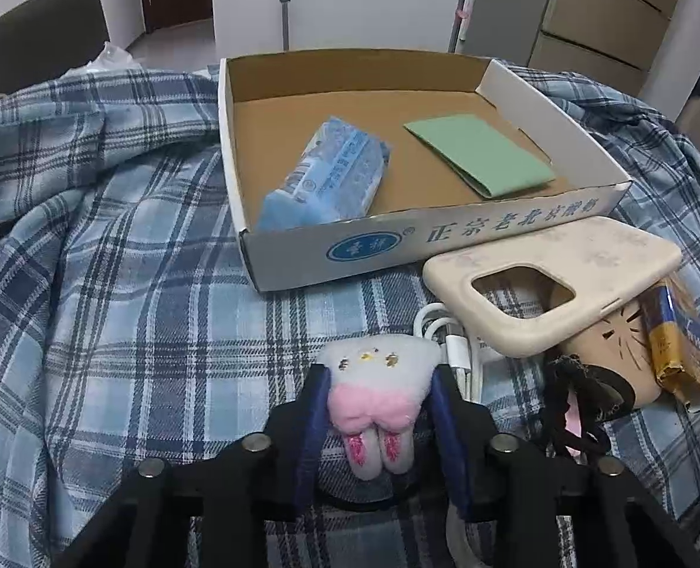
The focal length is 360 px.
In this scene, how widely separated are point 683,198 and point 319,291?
36.4cm

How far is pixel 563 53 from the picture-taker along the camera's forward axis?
752 millimetres

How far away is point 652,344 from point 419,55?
0.271 m

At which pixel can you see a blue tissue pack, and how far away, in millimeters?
[327,173], 156 millimeters

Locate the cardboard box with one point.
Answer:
[356, 250]

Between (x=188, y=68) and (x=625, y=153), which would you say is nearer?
(x=625, y=153)

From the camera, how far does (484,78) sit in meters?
0.283

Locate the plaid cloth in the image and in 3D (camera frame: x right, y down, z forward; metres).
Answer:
(86, 296), at (-0.134, 0.006, 0.147)

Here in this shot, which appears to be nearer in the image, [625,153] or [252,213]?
[252,213]

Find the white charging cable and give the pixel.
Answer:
(453,348)

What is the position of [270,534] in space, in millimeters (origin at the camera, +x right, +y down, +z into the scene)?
(-29, 87, 101)

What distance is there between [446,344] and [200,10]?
4.048 meters

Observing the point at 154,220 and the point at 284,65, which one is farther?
the point at 284,65

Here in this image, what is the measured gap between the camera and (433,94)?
281 mm

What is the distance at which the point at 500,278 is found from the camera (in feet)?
0.533

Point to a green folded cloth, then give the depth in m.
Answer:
(477,153), 0.221 m

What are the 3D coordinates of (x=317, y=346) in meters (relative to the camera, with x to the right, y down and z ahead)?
(-0.014, 0.026, 0.146)

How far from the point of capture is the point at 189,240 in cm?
17.4

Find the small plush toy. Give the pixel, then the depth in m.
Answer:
(376,393), 0.108 m

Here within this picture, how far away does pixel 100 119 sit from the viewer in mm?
168

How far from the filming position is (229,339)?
0.474ft

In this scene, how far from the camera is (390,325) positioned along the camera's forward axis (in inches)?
6.05
